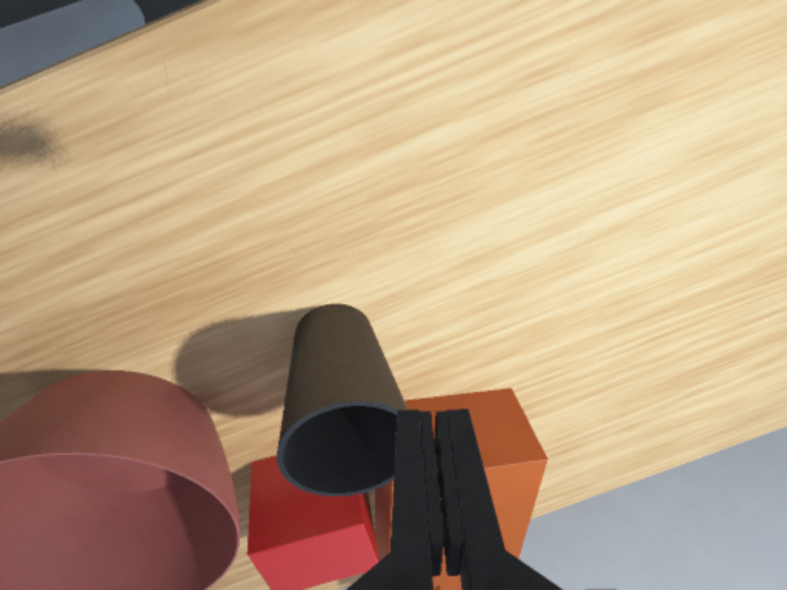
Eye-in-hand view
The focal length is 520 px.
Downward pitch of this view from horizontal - 54 degrees
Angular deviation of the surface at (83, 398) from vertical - 16 degrees
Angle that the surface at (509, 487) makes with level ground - 0 degrees
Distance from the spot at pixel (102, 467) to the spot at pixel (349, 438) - 198 millimeters
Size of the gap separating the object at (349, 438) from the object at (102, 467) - 48 millimeters
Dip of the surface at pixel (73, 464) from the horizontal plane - 0 degrees
